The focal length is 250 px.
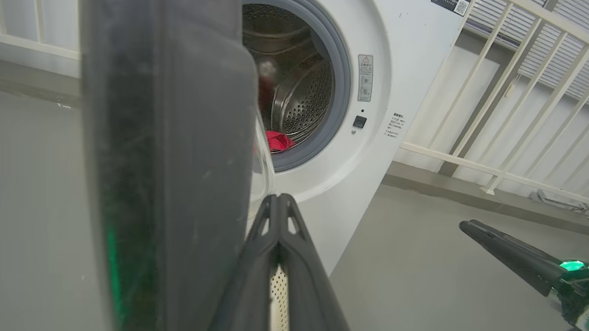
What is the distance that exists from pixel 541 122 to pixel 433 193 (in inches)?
25.29

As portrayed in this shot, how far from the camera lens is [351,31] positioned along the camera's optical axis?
40.8cm

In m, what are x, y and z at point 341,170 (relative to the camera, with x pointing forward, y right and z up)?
(0.516, 0.097, -0.011)

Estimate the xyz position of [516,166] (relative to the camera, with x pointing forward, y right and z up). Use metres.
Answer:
(1.474, 1.308, -0.004)

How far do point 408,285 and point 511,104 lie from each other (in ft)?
3.780

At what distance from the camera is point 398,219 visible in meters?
1.186

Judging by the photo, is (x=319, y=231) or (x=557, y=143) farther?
(x=557, y=143)

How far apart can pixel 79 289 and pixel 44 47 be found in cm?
102.2

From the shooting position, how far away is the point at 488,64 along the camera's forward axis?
1.252 m

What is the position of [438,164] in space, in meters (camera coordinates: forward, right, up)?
(1.518, 0.866, 0.003)

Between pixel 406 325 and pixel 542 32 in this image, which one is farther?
pixel 542 32

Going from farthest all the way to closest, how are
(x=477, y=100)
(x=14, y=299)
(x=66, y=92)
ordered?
(x=477, y=100)
(x=66, y=92)
(x=14, y=299)

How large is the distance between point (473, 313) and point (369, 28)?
96.4 cm

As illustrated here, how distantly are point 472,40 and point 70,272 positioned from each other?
1.703 meters

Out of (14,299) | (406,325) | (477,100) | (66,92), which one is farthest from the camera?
(477,100)

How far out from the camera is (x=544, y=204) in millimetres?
1575

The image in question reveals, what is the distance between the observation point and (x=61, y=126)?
2.774ft

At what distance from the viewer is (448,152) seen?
147.8cm

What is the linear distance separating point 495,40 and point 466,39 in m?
0.124

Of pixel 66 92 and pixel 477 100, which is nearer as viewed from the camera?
pixel 66 92

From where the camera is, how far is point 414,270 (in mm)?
909

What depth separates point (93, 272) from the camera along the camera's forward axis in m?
0.489

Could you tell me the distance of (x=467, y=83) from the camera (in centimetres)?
128.0
